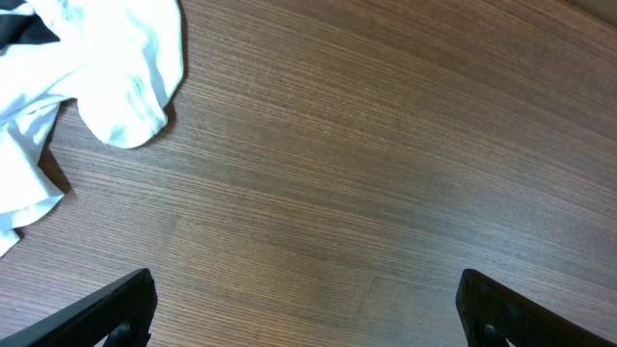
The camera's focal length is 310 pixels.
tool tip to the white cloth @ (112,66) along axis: 150 millimeters.
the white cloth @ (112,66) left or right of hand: Left.
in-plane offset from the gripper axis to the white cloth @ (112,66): 133 millimeters to the left, 45 millimeters up.
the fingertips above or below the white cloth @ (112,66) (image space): Below.
